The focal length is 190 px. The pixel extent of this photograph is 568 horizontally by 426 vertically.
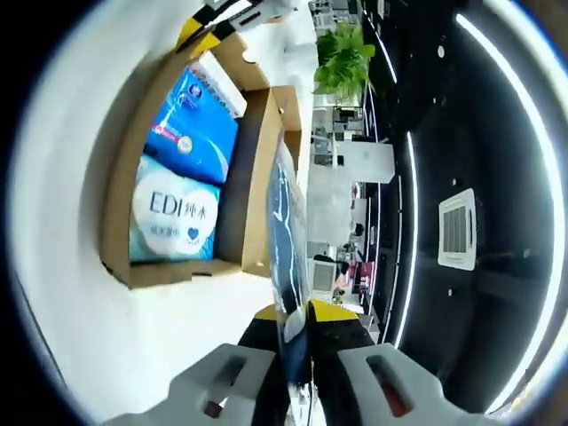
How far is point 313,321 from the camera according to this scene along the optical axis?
8.5 cm

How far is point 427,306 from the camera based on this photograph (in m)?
2.322

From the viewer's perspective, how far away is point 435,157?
8.488ft

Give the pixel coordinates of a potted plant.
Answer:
(342, 58)

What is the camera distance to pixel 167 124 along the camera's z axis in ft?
0.421

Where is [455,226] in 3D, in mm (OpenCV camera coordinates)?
(2064, 130, 1796)

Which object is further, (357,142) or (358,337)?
(357,142)

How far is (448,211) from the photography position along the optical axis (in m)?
1.980

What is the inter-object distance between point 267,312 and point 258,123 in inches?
9.91

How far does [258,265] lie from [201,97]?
248mm

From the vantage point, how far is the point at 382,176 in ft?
16.493

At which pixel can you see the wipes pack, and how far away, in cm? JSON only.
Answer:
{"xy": [173, 217], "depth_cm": 14.8}

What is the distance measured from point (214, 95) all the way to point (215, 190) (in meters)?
0.126

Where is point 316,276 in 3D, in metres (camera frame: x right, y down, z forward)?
(0.257, 0.811, 2.453)

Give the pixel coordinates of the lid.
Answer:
(284, 231)

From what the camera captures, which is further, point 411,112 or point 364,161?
point 364,161

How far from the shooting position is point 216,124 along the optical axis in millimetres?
199

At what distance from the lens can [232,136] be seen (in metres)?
0.239

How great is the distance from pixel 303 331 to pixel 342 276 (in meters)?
2.895
